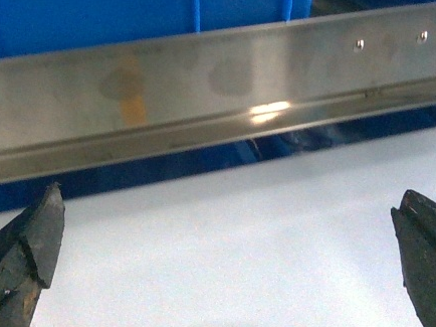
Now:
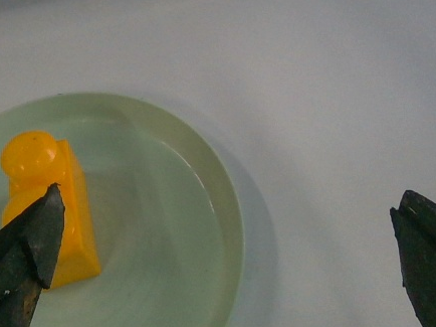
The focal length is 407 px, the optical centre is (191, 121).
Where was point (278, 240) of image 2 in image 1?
out of view
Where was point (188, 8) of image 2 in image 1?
[290, 218]
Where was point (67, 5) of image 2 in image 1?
[175, 203]
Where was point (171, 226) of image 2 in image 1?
out of view
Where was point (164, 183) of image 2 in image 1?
out of view
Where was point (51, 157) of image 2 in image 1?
out of view
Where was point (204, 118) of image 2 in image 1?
out of view
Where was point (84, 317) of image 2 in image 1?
out of view
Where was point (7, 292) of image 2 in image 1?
on the gripper
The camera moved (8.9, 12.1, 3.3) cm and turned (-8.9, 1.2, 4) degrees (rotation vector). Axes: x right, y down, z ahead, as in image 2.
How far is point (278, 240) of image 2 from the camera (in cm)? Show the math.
Match in image 1: out of view, so can't triangulate
Depth ≈ 21.6 cm
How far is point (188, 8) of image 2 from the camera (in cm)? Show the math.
Match in image 1: (290, 218)
Lens distortion: small
Without the rotation = (290, 218) rotated by (8.9, -1.2, -4) degrees = (283, 146)
Disparity in y = 146 - 8 = 138 px
Pixels from centre = 146 - 121 = 25 px
Depth = (focal length × move down - pixels from centre × move ahead) / disparity = (407 × 12.1 - 25 × 3.3) / 138 = (4924.7 - 82.5) / 138 = 4842.2 / 138 = 35.1 cm
